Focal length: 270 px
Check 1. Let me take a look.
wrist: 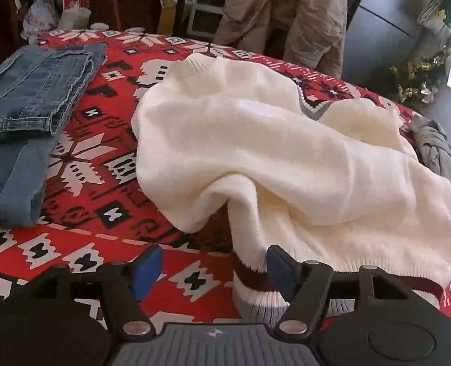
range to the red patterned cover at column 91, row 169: 23.2 cm.
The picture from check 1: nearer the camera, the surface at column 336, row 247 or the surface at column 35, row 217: The surface at column 35, row 217.
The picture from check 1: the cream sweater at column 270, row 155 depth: 21.3 cm.
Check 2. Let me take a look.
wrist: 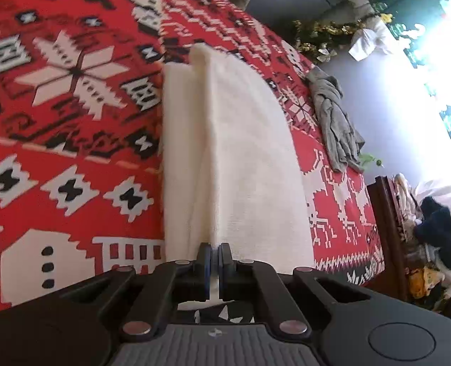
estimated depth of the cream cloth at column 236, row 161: 18.5 cm.
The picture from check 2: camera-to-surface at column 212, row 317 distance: 18.6 cm.
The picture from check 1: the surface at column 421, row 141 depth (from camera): 41.0 cm.
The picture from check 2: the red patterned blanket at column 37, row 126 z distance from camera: 14.2 cm.
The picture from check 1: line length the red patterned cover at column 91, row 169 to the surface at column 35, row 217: 7.6 cm.
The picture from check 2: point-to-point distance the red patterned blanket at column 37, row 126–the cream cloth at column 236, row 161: 14.2 cm.
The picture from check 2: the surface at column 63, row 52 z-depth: 17.0 cm.
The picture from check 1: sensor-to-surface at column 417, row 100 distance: 120.1 cm.
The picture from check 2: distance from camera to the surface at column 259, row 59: 42.0 cm.
